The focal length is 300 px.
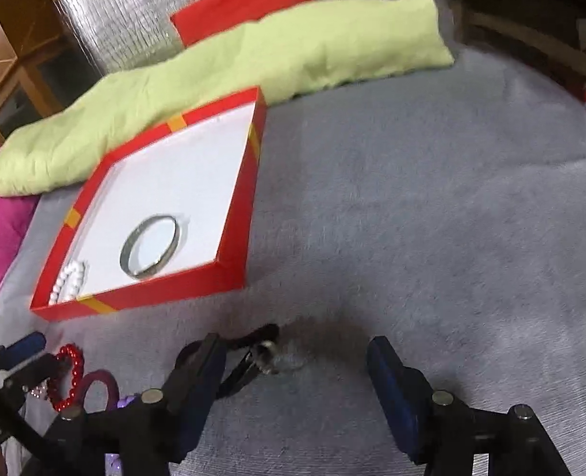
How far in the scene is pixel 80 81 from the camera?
756mm

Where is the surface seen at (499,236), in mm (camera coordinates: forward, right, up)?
(145, 123, 4)

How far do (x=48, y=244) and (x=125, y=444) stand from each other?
0.463 m

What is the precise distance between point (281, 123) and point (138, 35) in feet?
2.816

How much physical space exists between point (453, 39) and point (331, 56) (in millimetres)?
281

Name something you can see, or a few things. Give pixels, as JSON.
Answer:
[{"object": "black hair tie", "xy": [243, 366]}]

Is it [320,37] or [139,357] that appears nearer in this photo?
[139,357]

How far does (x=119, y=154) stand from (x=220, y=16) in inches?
22.38

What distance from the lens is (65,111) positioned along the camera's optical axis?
1.645 ft

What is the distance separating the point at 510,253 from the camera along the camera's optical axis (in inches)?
5.34

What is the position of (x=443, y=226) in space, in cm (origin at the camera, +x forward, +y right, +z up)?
(16.2, 9.1, 0.8)

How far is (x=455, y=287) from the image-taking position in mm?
136

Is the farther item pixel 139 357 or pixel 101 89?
pixel 101 89

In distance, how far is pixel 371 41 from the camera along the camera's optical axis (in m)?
0.287

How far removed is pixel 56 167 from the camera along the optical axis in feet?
1.180

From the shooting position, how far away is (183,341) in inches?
6.48

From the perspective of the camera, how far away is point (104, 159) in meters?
0.374

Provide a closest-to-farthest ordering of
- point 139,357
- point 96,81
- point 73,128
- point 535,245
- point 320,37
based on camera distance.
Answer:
point 535,245
point 139,357
point 320,37
point 73,128
point 96,81
